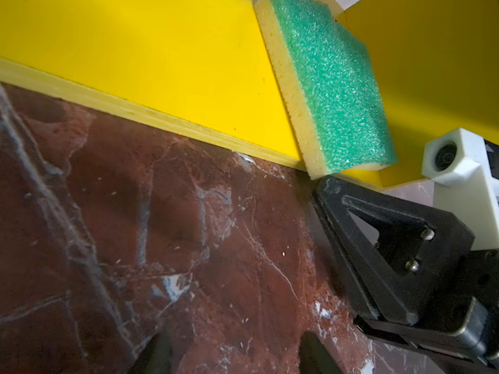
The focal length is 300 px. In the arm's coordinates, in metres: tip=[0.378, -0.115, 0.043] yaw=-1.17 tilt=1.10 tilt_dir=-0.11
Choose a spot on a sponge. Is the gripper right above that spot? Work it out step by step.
Sponge: at (322, 67)
Where the gripper would land: (168, 347)
Error right in the image ≈ 0.074 m
Error up in the image ≈ 0.149 m
Image right, in the arm's axes = (cos(yaw), sin(yaw)) = (cos(-1.17), sin(-1.17)) = (0.390, -0.921)
Image up, in the arm's axes = (-sin(yaw), cos(yaw)) = (0.921, 0.390)
Move = error right × image right + error up × image up = 0.074 × (0.390, -0.921) + 0.149 × (0.921, 0.390) = (0.166, -0.010) m
Target = tip + move = (0.378, -0.115) + (0.166, -0.010) = (0.544, -0.125) m
Distance to move = √(0.166² + (-0.010)²) = 0.166 m
Lined up (within 0.02 m)? 0.166 ≥ 0.02, so no
